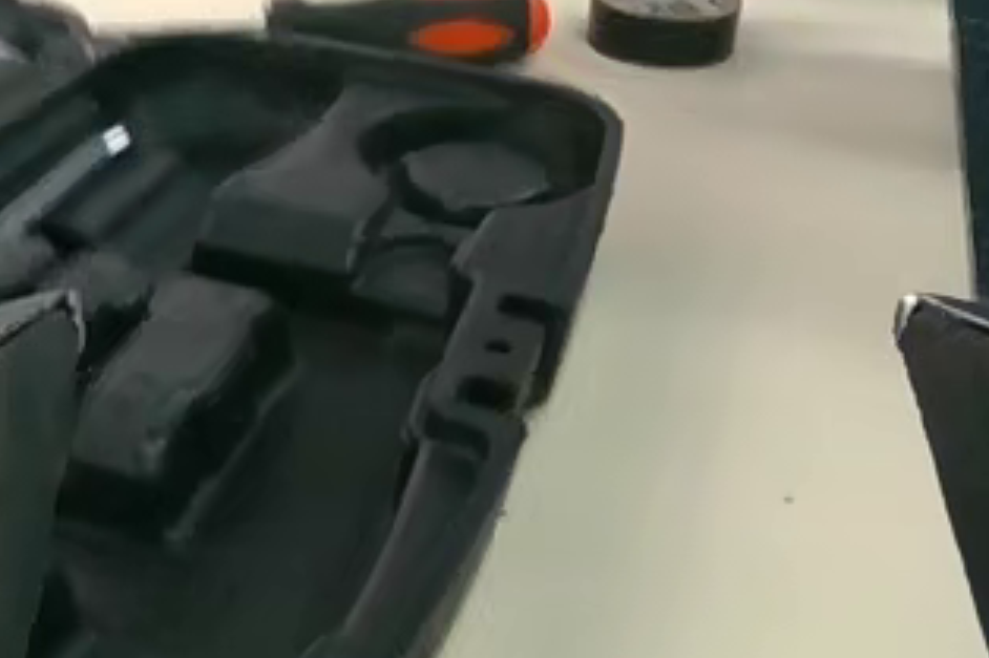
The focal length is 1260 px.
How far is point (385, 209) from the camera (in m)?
0.275
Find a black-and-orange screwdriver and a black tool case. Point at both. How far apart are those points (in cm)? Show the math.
Black-and-orange screwdriver: at (451, 20), depth ~ 39.7 cm
Black tool case: at (111, 561), depth ~ 19.7 cm
Gap across the image ~ 14.1 cm
Depth gap = 39.7 - 19.7 = 20.0 cm
Total distance = sqrt(gap across the image**2 + depth gap**2) = sqrt(14.1**2 + 20.0**2) = 24.5 cm
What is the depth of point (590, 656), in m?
0.192
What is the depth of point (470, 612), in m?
0.198
